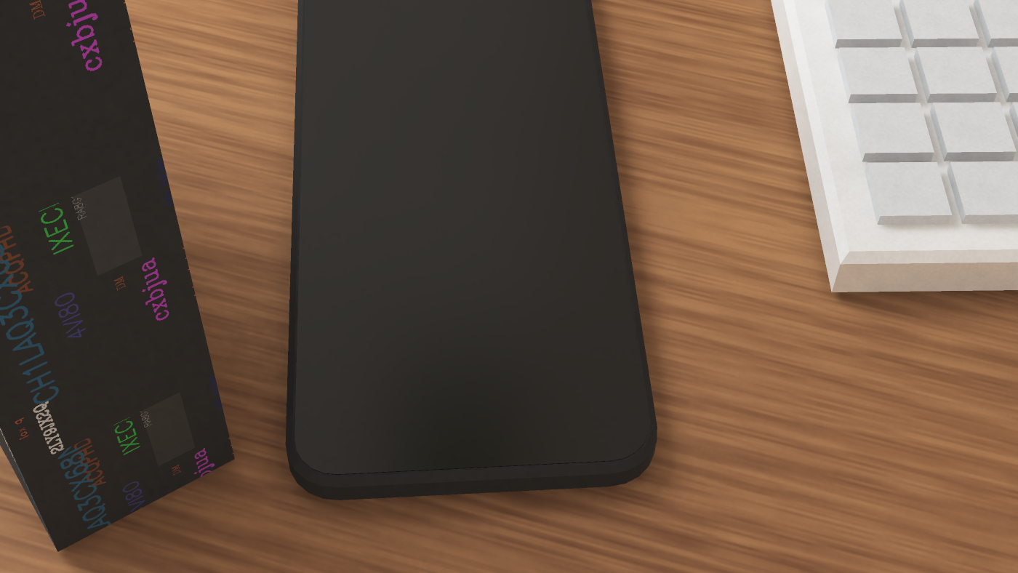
Give me the range from the camera to the spot at pixel 902,111. Round it. Answer in a sentence.
=> The distance between the lens and the spot at pixel 902,111 is 35 centimeters.
Is the spot at pixel 296,134 or is the spot at pixel 65,338 the farther one from the camera? Answer in a sentence.
=> Ranking the spot at pixel 296,134 and the spot at pixel 65,338 by depth, the farther comes out as the spot at pixel 296,134.
The spot at pixel 890,289 further away than the spot at pixel 57,314?
=> Yes.
